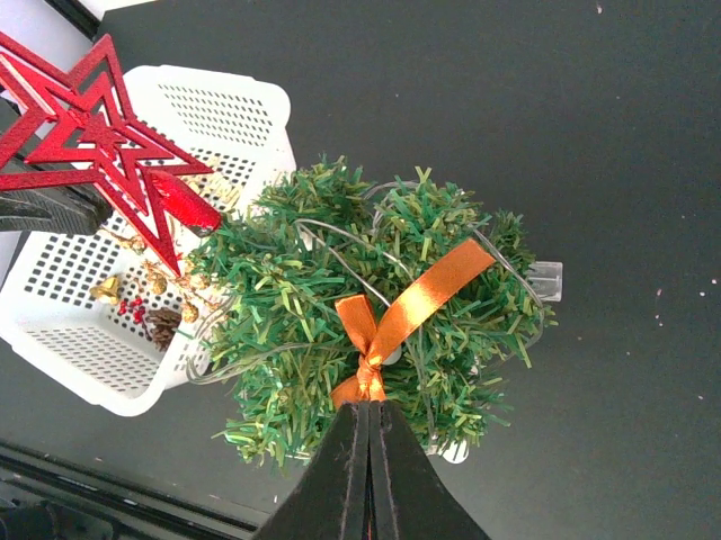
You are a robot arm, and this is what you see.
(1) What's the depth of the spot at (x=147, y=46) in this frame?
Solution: ~71.2 centimetres
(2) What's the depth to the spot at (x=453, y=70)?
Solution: ~50.0 centimetres
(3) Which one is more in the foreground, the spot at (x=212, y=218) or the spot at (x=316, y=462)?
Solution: the spot at (x=316, y=462)
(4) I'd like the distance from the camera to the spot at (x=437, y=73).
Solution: ~50.5 centimetres
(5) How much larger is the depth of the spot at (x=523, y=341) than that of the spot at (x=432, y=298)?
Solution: ~5.0 centimetres
